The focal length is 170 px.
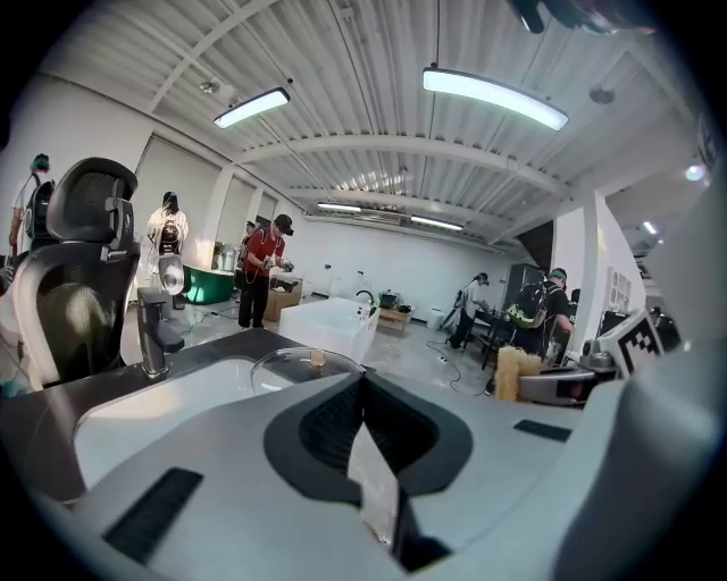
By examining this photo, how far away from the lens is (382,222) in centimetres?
432.9

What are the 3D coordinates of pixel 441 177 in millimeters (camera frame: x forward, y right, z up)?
(2356, 1280, 1782)

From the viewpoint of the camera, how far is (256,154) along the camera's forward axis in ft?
7.404

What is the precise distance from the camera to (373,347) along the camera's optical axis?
2.436m

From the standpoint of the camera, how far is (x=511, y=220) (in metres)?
2.776

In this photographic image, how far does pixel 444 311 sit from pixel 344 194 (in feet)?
12.751

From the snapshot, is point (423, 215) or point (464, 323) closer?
point (464, 323)

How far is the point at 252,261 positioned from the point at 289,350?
156.7cm

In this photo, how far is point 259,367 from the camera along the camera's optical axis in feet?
1.237

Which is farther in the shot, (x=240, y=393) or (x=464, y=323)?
(x=464, y=323)

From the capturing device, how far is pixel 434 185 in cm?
263.4

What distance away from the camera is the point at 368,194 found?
344.9 centimetres

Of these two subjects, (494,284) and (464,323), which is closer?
(464,323)

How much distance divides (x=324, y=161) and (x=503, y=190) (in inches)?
119.21

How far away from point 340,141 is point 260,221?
9.662 ft

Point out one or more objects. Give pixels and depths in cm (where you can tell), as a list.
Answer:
- lid (300, 364): 43.1 cm
- office chair (74, 274)
- tap (151, 331)

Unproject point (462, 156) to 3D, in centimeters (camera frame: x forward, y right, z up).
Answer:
(155.5, 118.8, 155.4)

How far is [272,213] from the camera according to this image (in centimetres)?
405.8
